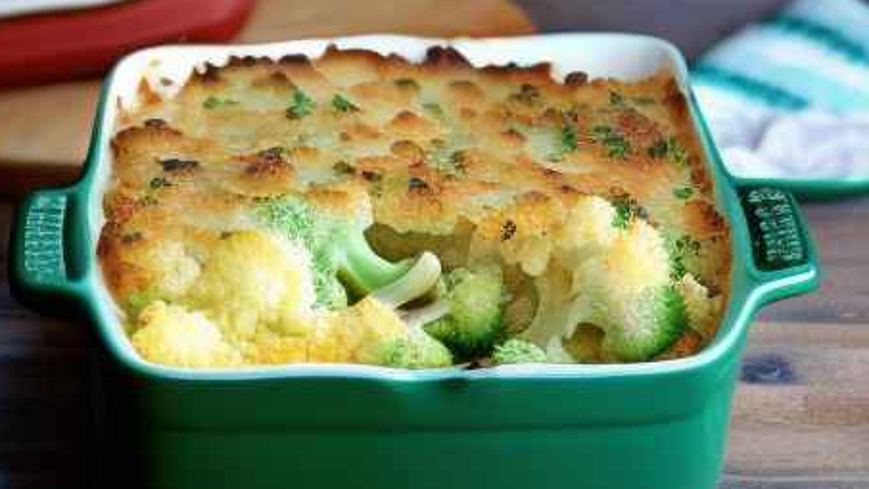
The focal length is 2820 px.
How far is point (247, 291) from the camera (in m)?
0.860
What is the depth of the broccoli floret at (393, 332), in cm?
85.1
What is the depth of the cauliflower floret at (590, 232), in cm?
87.7
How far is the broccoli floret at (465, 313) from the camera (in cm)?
87.3
